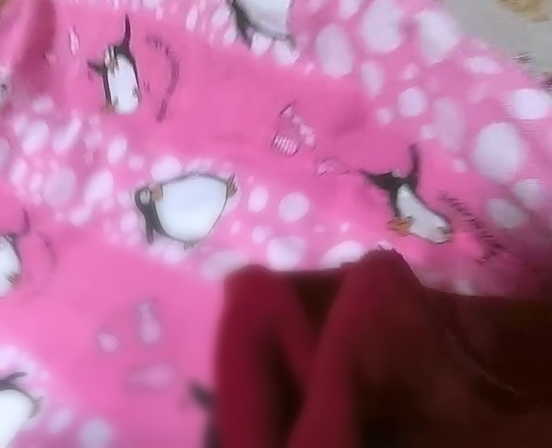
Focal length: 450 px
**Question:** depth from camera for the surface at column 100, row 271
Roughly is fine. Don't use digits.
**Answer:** Twenty-two centimetres.

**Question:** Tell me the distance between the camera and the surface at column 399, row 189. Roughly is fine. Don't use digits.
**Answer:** Twenty centimetres.

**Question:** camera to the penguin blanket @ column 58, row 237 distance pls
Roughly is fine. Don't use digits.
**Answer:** Twenty-four centimetres.

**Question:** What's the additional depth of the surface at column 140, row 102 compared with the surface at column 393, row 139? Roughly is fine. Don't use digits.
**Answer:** Seven centimetres.

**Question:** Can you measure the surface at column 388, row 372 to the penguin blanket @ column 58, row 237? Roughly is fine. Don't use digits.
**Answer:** Twenty centimetres.

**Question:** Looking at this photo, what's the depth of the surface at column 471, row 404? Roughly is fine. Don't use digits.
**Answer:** Twelve centimetres.

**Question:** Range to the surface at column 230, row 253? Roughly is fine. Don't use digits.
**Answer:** Twenty-one centimetres.

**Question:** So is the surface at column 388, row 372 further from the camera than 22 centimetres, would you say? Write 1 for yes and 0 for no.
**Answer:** 0

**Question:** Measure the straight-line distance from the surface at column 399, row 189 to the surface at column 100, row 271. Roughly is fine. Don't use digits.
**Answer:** Fifteen centimetres.

